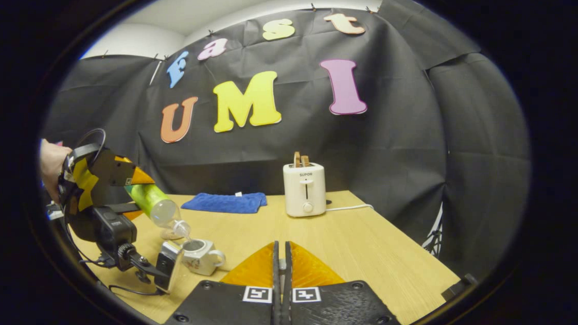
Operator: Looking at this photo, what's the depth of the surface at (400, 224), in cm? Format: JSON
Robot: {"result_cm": 60}
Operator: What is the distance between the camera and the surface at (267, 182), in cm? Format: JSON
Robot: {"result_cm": 76}
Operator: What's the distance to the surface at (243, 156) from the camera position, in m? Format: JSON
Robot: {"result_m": 0.77}
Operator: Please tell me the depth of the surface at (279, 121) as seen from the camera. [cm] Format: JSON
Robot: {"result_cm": 72}
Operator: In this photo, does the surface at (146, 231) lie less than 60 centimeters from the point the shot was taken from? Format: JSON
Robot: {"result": true}
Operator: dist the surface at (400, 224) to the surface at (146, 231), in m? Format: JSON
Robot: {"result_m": 0.99}
